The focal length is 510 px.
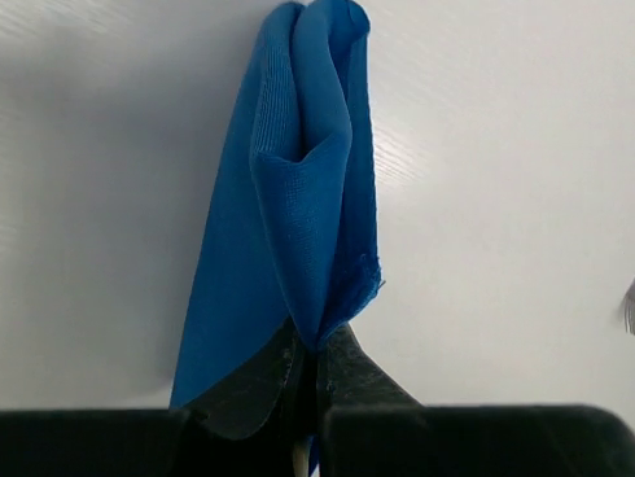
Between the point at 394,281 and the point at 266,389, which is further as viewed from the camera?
the point at 394,281

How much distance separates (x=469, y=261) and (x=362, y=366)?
35.2 cm

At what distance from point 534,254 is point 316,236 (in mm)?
382

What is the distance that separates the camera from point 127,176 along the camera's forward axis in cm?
28.9

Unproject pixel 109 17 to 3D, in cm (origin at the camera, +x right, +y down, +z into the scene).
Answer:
(-10.4, -11.1, 26.2)

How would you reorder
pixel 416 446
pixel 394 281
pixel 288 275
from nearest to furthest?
pixel 416 446
pixel 288 275
pixel 394 281

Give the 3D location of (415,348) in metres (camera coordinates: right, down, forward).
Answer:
(0.085, 0.094, 0.430)

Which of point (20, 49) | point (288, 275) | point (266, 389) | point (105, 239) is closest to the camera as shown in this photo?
point (266, 389)

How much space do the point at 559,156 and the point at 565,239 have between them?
0.284 ft

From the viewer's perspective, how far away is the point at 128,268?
12.02 inches

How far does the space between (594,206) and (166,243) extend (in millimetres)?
392

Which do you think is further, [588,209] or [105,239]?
[588,209]

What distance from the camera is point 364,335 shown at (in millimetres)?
400

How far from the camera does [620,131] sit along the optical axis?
454 millimetres

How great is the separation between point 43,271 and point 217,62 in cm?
15.1

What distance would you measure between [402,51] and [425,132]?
0.195 ft

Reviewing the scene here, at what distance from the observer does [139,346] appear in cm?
32.2

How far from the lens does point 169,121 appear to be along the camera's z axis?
290 millimetres

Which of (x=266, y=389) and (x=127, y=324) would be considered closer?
(x=266, y=389)

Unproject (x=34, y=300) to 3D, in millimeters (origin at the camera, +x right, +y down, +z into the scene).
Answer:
(-159, 35, 288)

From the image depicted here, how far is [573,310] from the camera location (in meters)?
0.512

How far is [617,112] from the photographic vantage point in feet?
1.454

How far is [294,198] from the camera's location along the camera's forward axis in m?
0.129
